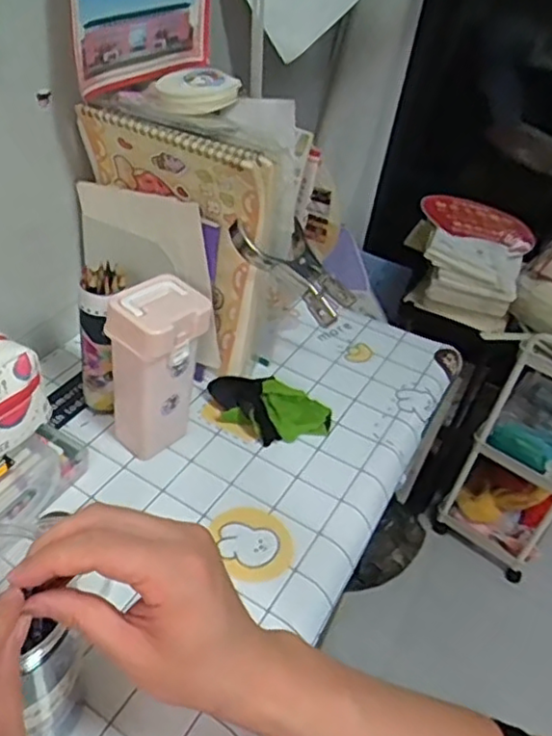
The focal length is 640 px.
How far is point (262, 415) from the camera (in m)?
0.690
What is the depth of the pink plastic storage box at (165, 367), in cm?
62.9
